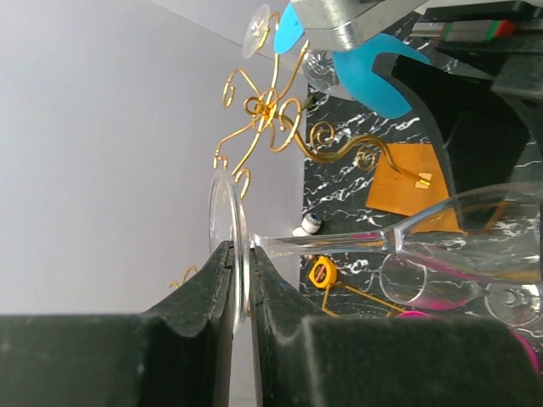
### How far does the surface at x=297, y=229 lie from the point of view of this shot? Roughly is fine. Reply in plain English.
About 0.85 m from the camera.

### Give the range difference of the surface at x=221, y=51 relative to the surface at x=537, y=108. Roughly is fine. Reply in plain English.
By about 0.76 m.

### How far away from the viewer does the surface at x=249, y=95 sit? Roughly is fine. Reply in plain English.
0.89 m.

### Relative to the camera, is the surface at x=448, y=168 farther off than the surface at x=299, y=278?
no

